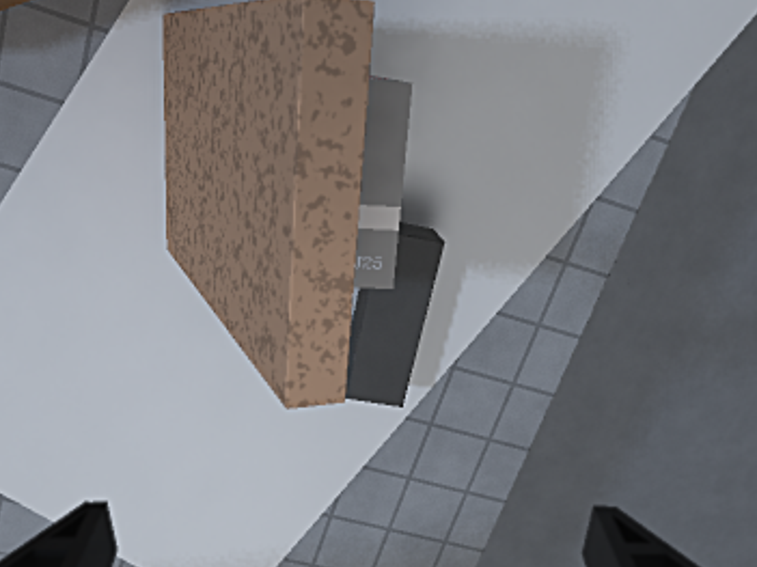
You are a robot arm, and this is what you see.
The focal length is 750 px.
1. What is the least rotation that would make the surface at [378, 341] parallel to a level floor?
0 degrees.
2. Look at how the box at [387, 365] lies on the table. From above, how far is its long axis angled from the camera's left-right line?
77 degrees.
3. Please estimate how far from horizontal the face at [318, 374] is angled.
18 degrees.
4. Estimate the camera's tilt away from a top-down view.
18 degrees.
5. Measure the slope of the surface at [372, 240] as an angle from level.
0 degrees.
